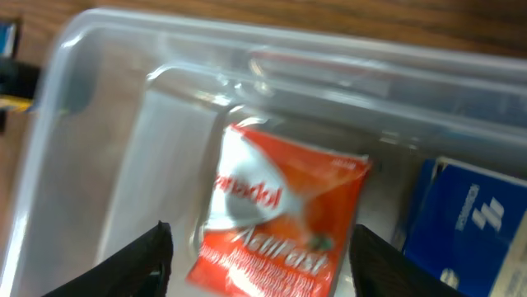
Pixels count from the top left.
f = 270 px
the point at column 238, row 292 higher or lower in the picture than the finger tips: Lower
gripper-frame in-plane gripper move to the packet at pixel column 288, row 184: Right 1.2cm and up 0.8cm
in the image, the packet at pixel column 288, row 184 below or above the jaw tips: Above
